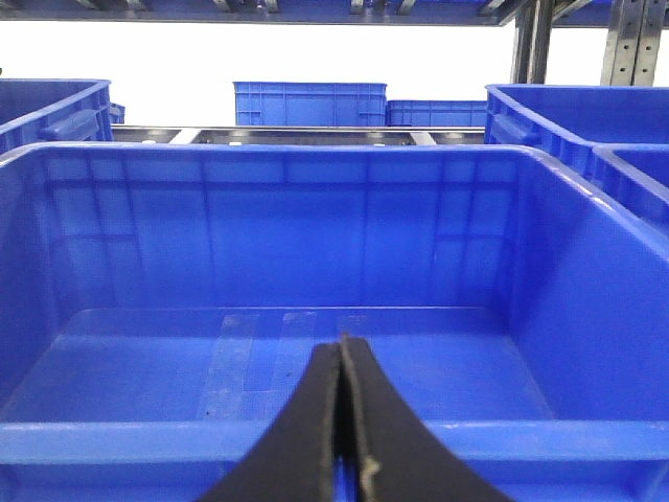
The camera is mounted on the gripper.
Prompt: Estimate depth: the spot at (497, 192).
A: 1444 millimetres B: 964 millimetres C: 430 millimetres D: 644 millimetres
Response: C

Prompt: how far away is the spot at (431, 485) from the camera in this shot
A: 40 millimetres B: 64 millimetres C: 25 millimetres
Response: B

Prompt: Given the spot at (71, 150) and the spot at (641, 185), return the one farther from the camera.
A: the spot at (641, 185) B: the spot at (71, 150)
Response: B

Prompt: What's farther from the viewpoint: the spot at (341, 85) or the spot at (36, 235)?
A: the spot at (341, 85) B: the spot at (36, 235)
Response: A

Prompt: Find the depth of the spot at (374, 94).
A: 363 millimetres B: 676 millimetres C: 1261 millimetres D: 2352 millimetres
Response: C

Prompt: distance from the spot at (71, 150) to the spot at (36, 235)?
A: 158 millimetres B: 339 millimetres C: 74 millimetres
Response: C

